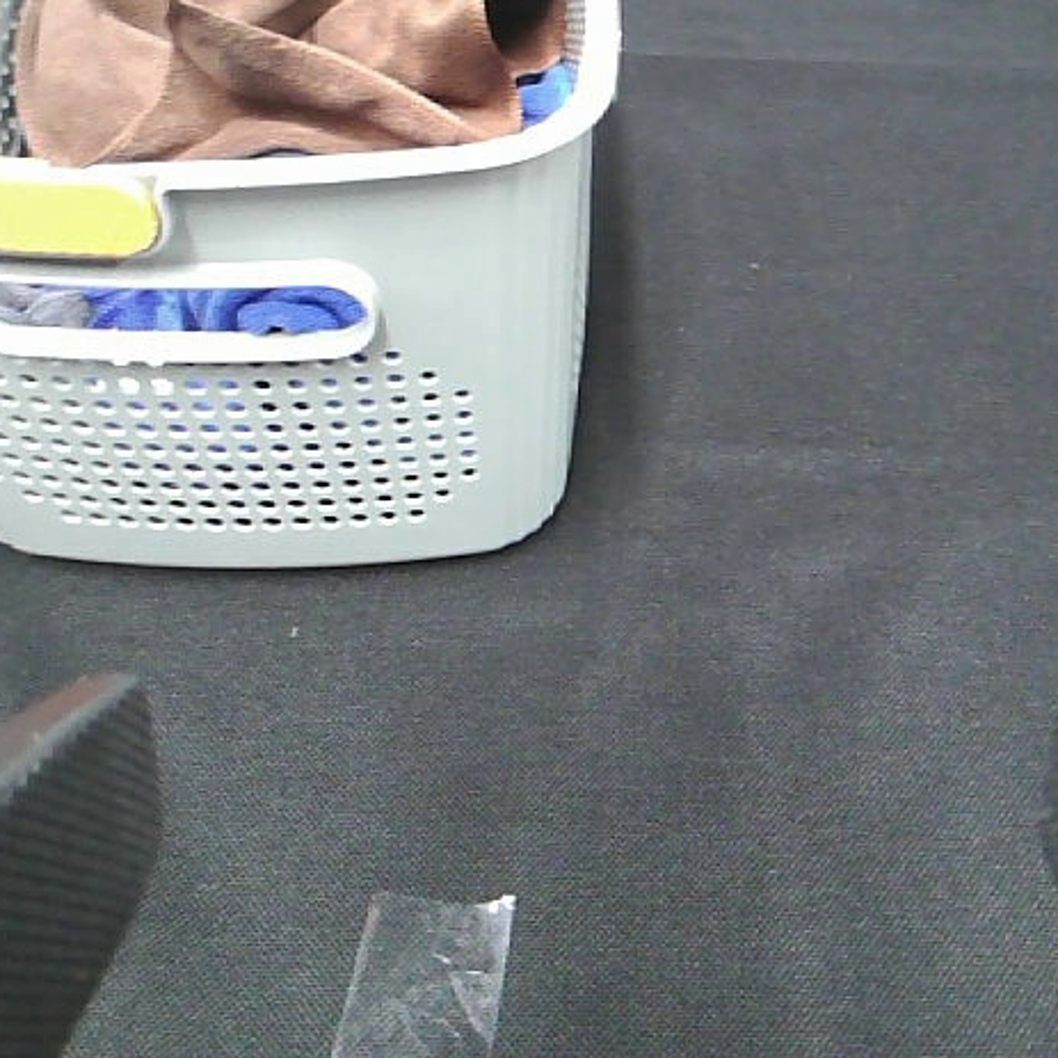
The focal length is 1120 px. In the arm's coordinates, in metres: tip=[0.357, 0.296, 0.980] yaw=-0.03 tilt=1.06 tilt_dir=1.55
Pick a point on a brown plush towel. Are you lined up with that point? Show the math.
Brown plush towel: pixel (270, 65)
Going straight down, the gripper lands: below the image
Error right in the image ≈ -0.128 m
Error up in the image ≈ 0.344 m
Image right, in the arm's axes = (cos(yaw), sin(yaw)) = (cos(-0.03), sin(-0.03)) = (1.000, -0.030)
Image up, in the arm's axes = (-sin(yaw), cos(yaw)) = (0.030, 1.000)
Move = error right × image right + error up × image up = -0.128 × (1.000, -0.030) + 0.344 × (0.030, 1.000) = (-0.118, 0.348) m
Goal = tip + move = (0.357, 0.296) + (-0.118, 0.348) = (0.239, 0.644) m
Distance to move = √((-0.118)² + 0.348²) = 0.367 m
Lined up (within 0.02 m)? 0.367 ≥ 0.02, so no
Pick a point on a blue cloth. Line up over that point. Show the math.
Blue cloth: pixel (220, 311)
Going straight down, the gripper lands: below the image
Error right in the image ≈ -0.110 m
Error up in the image ≈ 0.190 m
Image right, in the arm's axes = (cos(yaw), sin(yaw)) = (cos(-0.03), sin(-0.03)) = (1.000, -0.030)
Image up, in the arm's axes = (-sin(yaw), cos(yaw)) = (0.030, 1.000)
Move = error right × image right + error up × image up = -0.110 × (1.000, -0.030) + 0.190 × (0.030, 1.000) = (-0.104, 0.193) m
Goal = tip + move = (0.357, 0.296) + (-0.104, 0.193) = (0.253, 0.489) m
Distance to move = √((-0.104)² + 0.193²) = 0.219 m
Already lined up (within 0.02 m)? 0.219 ≥ 0.02, so no
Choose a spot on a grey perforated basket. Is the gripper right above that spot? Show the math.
Grey perforated basket: pixel (270, 453)
Going straight down, the gripper lands: below the image
Error right in the image ≈ -0.109 m
Error up in the image ≈ 0.188 m
Image right, in the arm's axes = (cos(yaw), sin(yaw)) = (cos(-0.03), sin(-0.03)) = (1.000, -0.030)
Image up, in the arm's axes = (-sin(yaw), cos(yaw)) = (0.030, 1.000)
Move = error right × image right + error up × image up = -0.109 × (1.000, -0.030) + 0.188 × (0.030, 1.000) = (-0.103, 0.191) m
Goal = tip + move = (0.357, 0.296) + (-0.103, 0.191) = (0.254, 0.487) m
Distance to move = √((-0.103)² + 0.191²) = 0.217 m
Lined up (within 0.02 m)? 0.217 ≥ 0.02, so no
